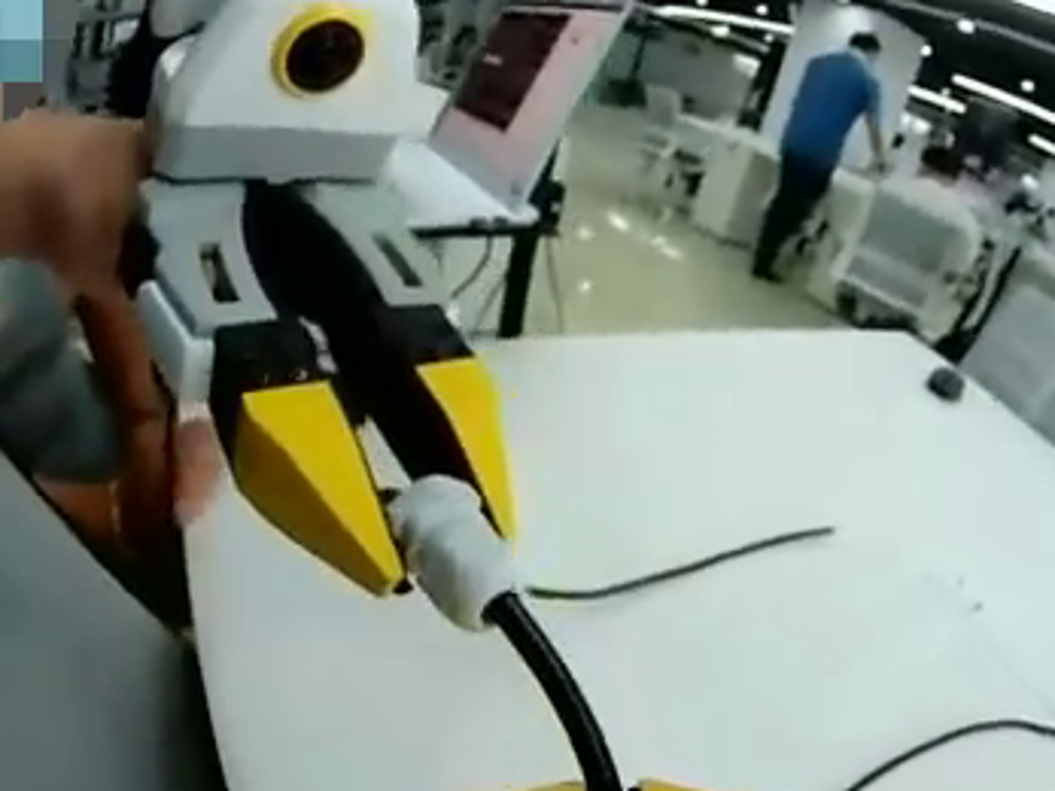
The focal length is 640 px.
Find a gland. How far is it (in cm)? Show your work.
Pixel: (445, 549)
Opposite edges: (411, 578), (491, 528)
Span in pixels = sqrt((491 - 411)^2 + (578 - 528)^2) = 94 px
True span: about 1.9 cm
Distance = focal length * true span / span in pixels = 640 * 1.9 / 94 = 12.9 cm
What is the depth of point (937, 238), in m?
2.327
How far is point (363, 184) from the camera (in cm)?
17.6
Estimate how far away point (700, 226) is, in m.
4.122
